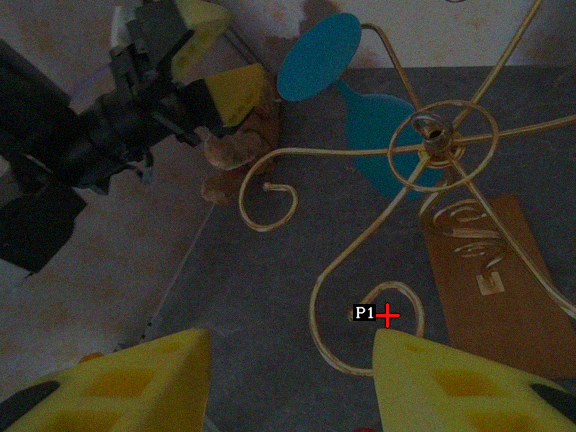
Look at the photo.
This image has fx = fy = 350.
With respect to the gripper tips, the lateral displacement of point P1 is 13.2 cm to the right.
